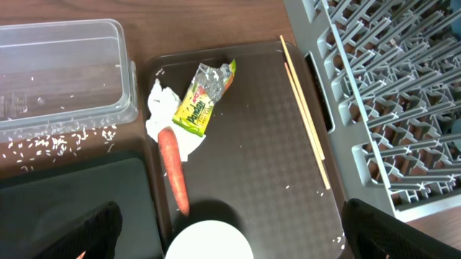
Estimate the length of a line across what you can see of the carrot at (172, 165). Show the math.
Actual size ≈ 12.9 cm
Endpoints: (165, 128), (182, 212)
Size in the image = √((182 − 165)² + (212 − 128)²) = 86 px
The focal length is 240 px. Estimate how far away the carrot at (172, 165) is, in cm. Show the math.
Depth = focal length × actual size ÷ size in the image = 240 × 12.9 ÷ 86 = 36.0 cm
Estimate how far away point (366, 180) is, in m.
0.349
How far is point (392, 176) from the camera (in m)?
0.414
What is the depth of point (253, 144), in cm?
39.8
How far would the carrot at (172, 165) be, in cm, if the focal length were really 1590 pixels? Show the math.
Depth = focal length × actual size ÷ size in the image = 1590 × 12.9 ÷ 86 = 238.5 cm
